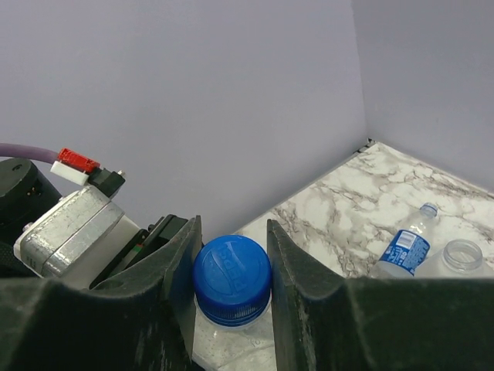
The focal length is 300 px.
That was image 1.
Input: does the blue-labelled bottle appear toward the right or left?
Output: right
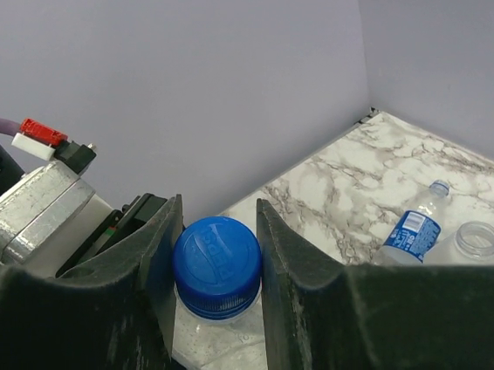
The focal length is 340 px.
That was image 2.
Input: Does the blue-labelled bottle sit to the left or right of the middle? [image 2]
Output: right
